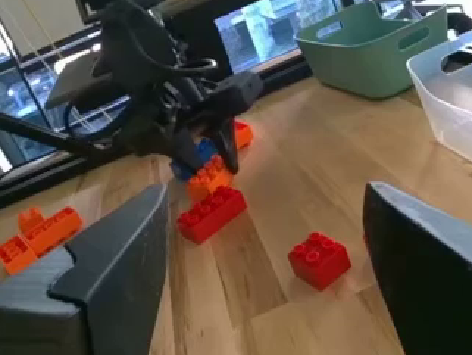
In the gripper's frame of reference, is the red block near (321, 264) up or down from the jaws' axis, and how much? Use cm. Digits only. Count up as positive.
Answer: -15.7
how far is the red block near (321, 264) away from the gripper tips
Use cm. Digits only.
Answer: 24.9
